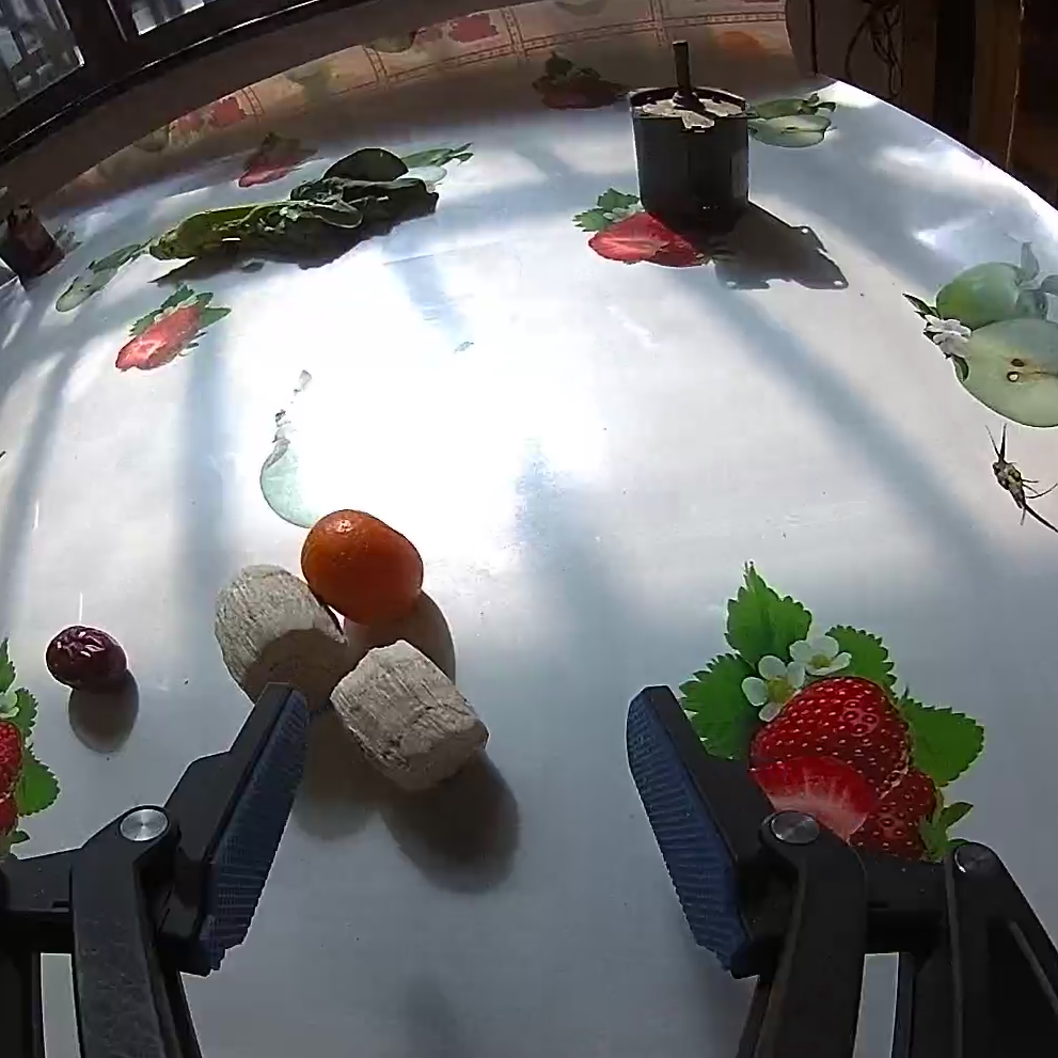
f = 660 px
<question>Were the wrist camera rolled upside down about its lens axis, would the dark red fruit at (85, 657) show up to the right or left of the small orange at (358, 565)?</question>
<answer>right</answer>
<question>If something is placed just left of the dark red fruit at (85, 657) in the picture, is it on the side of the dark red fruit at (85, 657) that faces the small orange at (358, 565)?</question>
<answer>no</answer>
